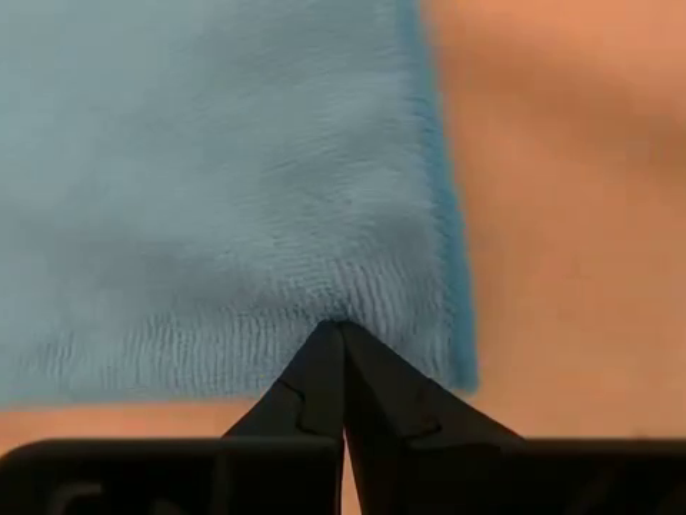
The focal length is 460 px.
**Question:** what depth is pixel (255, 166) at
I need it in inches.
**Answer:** 4.3 in from the camera.

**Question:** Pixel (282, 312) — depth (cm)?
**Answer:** 11.0 cm, roughly.

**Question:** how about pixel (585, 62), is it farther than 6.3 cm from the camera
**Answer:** yes

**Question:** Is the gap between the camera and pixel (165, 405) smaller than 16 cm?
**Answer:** yes

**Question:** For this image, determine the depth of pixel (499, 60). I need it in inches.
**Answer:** Estimated at 3.8 in.

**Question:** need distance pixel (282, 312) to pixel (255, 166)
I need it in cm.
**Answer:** They're about 3.5 cm apart.

